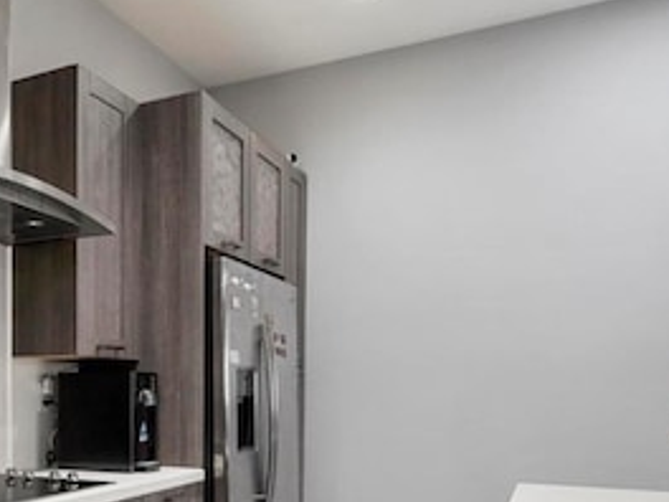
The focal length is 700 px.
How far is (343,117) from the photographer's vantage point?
410cm

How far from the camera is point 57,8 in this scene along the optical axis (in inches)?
117

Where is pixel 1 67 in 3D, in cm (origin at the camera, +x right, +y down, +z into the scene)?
(-107, -59, 218)

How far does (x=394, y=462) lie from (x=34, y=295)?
212cm

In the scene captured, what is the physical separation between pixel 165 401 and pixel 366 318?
144cm

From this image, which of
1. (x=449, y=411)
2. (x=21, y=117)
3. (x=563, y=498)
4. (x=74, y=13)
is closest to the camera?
(x=563, y=498)

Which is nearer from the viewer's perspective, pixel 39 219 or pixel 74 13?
pixel 39 219

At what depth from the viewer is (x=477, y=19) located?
3.85m

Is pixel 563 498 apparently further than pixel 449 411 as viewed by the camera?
No

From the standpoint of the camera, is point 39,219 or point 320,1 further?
point 320,1

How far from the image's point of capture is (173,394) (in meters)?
2.74

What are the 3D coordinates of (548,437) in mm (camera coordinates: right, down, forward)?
(991, 917, 3552)

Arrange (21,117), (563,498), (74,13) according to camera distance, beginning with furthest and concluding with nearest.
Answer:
(74,13), (21,117), (563,498)

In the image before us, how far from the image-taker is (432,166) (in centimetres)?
395

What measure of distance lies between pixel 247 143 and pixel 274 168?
350 millimetres

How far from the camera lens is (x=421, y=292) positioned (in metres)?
3.84

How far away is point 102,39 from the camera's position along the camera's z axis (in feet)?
10.8

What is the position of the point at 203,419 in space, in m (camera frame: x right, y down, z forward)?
(-0.53, 0.68, 2.72)

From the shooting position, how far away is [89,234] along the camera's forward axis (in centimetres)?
244

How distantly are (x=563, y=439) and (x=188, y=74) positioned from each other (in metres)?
2.78

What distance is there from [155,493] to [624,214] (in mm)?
2544

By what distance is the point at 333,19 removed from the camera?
367cm

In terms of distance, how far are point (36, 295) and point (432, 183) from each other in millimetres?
2205
